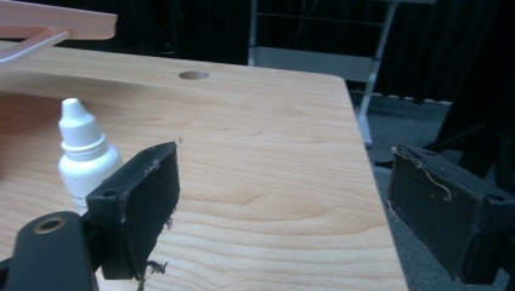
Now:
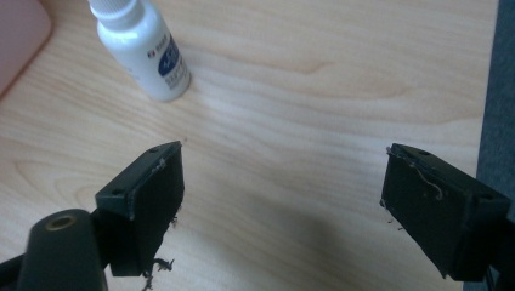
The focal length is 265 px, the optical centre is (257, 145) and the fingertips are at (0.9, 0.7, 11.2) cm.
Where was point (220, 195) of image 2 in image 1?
out of view
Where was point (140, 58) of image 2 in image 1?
[91, 185]
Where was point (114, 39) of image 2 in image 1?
[74, 167]
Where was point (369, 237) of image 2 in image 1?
out of view
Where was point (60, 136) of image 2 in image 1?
out of view
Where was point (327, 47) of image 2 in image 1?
[258, 185]
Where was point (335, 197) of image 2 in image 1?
out of view
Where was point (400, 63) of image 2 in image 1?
[316, 192]
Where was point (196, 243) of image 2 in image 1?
out of view
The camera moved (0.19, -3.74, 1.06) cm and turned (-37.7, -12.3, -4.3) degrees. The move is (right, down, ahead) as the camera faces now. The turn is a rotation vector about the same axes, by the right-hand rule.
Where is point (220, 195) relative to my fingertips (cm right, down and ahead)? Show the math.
Match in image 1: out of view, so can't triangulate
Estimated depth ≈ 14.2 cm
Right of the camera = (x − centre x) × depth / focal length = (220 − 257) × 14.2 / 265 = -2.0 cm
Down from the camera = (y − centre y) × depth / focal length = (195 − 145) × 14.2 / 265 = 2.7 cm
From the fingertips = (right, down, depth) − fingertips = (-2.0, 2.7, 14.2) − (0.9, 0.7, 11.2) = (-2.9, 2.0, 3.0) cm
Between the fingers? no
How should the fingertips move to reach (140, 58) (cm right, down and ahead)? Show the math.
Match in image 1: (91, 185)
Lens distortion: small
Without the rotation = (91, 185) rotated by (37.7, 12.3, 4.3) degrees = (151, -9)
Shift in y = -9 − 58 = -67 px
Pixels from centre = -9 − 145 = -154 px
Depth = (focal length × move down − pixels from centre × move ahead) / shift = (265 × (-3.74) − (-154) × 1.06) / (-67) = (-991.1 − (-163.24)) / (-67) = -827.86 / (-67) = 12.4 cm
Right of the camera = (x − centre x) × depth / focal length = (140 − 257) × 12.4 / 265 = -5.5 cm
Down from the camera = (y − centre y) × depth / focal length = (58 − 145) × 12.4 / 265 = -4.1 cm
From the fingertips = (right, down, depth) − fingertips = (-5.5, -4.1, 12.4) − (0.9, 0.7, 11.2) = (-6.4, -4.8, 1.2) cm
Between the fingers? no
